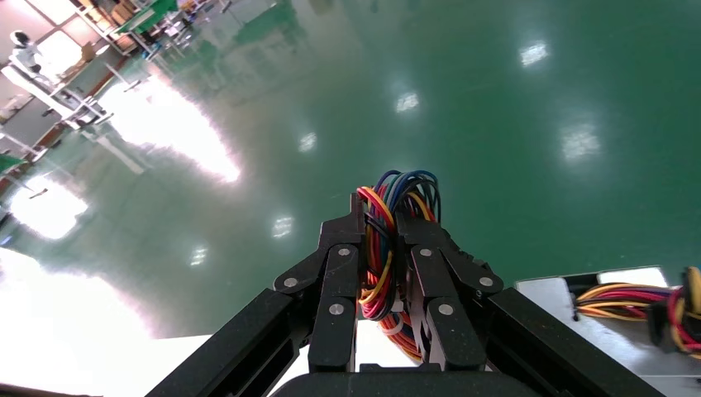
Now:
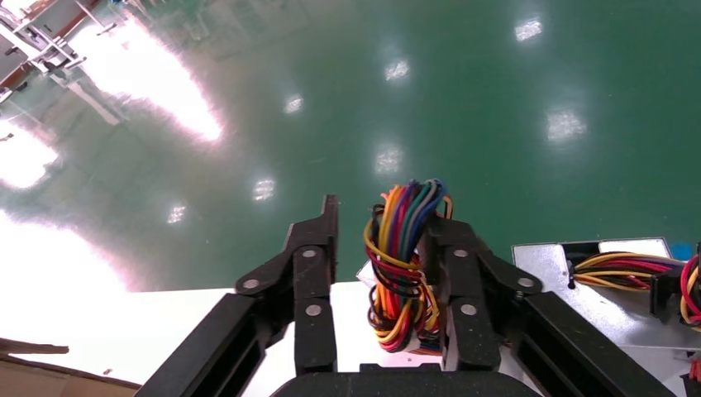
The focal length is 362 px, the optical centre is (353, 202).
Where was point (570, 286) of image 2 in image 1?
[575, 318]
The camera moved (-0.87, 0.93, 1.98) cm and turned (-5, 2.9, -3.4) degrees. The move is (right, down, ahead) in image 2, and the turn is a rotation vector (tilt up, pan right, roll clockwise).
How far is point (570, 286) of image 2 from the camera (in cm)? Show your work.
Match in image 1: (575, 318)
Lens distortion: small
Without the rotation = (575, 318) rotated by (5, -2.9, 3.4) degrees = (540, 293)
Shift in x = 540 - 570 = -30 px
Pixels from centre = 540 - 353 = 187 px
Depth = (focal length * move right - pixels from centre * move ahead) / shift = (362 * (-0.87) - 187 * 1.98) / (-30) = (-314.94 - 370.26) / (-30) = -685.2 / (-30) = 22.8 cm
